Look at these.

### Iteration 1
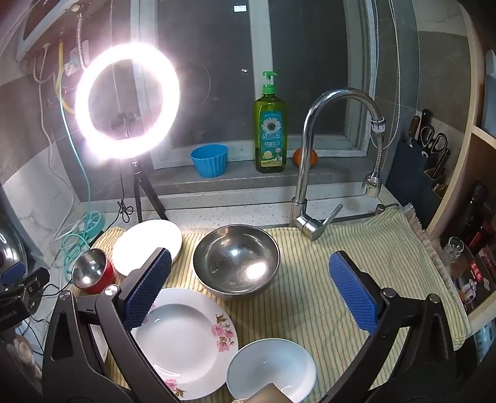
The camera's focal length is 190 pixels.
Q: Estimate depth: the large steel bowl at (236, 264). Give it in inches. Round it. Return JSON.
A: {"answer_in": 13}

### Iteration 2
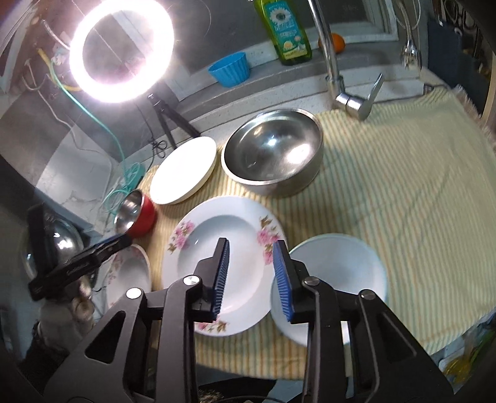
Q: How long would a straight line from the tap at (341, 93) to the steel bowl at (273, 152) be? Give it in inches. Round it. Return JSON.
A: {"answer_in": 7}
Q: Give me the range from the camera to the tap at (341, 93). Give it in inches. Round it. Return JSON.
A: {"answer_in": 12}

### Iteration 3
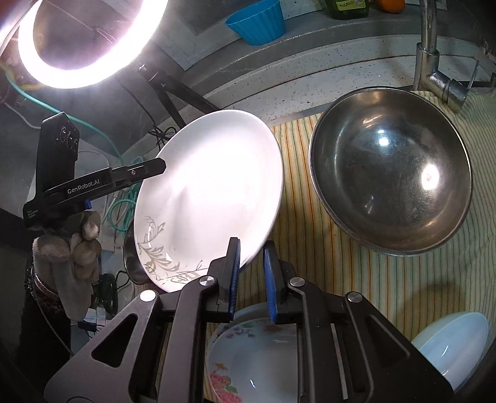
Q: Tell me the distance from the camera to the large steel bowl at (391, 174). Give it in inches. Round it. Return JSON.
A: {"answer_in": 6}
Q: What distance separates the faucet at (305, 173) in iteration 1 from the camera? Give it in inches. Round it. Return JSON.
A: {"answer_in": 14}
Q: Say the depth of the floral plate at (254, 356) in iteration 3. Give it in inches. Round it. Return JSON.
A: {"answer_in": 6}
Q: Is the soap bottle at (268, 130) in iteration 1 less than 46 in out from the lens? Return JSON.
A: {"answer": true}
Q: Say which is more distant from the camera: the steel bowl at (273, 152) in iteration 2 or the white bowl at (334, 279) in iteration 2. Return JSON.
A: {"answer": "steel bowl"}
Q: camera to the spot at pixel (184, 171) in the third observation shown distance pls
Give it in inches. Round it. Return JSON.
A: {"answer_in": 8}
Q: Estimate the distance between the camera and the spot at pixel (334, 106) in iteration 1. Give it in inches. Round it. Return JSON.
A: {"answer_in": 23}
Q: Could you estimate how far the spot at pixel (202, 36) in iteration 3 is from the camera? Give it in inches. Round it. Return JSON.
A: {"answer_in": 13}
